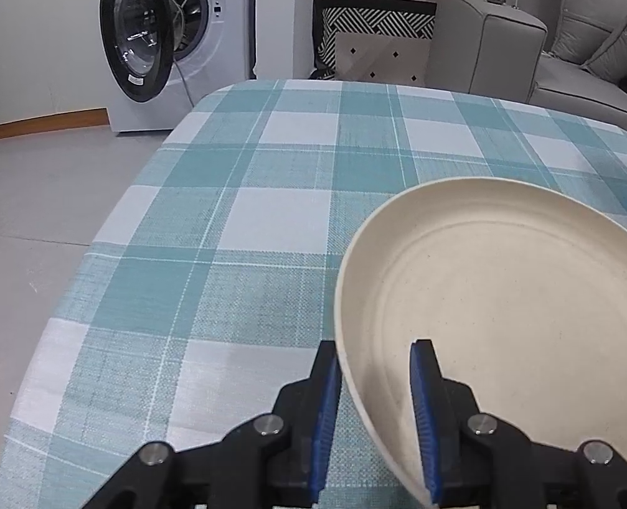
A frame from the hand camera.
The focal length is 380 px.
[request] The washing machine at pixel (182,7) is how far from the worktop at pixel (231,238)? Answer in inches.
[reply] ~43.9 in
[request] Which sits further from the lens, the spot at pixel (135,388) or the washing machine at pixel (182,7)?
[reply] the washing machine at pixel (182,7)
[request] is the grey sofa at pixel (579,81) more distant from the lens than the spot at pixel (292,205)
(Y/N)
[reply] Y
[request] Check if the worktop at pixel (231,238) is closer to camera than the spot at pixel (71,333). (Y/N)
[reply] N
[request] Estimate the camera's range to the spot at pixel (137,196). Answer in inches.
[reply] ~12.2 in
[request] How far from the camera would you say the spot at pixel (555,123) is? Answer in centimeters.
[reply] ~43.2 cm
